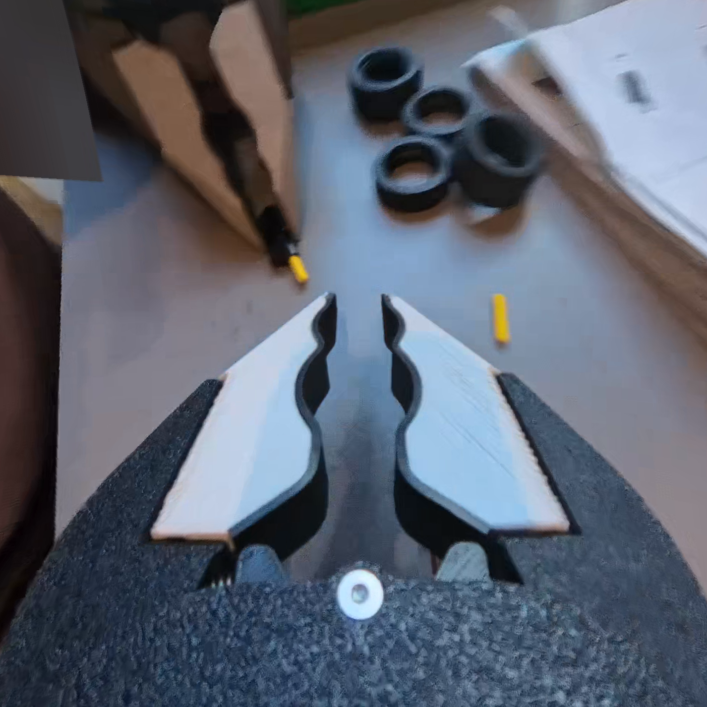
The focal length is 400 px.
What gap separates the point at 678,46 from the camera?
0.691ft

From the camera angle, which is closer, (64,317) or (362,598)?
(362,598)

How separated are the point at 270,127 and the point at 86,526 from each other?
0.179m

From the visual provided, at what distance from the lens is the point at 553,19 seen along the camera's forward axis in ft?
0.824

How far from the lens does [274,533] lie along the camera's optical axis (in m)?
0.068

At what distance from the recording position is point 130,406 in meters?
0.193

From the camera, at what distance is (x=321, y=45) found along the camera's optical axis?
279mm

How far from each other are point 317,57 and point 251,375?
0.911ft

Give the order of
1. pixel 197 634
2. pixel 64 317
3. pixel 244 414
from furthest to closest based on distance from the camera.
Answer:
pixel 64 317
pixel 244 414
pixel 197 634

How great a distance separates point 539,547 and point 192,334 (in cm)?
18.3

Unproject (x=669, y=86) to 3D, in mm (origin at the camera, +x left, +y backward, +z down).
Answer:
(-162, -196, -138)

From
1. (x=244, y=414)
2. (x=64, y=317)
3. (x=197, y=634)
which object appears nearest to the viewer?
(x=197, y=634)

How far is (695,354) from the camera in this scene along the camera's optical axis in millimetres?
161

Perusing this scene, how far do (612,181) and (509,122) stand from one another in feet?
0.180

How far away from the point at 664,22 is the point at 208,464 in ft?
1.102

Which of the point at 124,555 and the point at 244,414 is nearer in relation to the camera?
the point at 124,555

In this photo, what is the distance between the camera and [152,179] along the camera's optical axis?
251mm

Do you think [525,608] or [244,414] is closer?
[525,608]

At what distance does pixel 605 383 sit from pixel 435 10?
28.4 centimetres

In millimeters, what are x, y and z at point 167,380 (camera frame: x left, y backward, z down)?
(90, -195, 13)

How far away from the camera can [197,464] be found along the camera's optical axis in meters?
0.075

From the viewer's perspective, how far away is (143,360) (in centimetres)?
20.2

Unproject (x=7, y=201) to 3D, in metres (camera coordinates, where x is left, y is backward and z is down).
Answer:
(0.211, -0.246, -0.094)
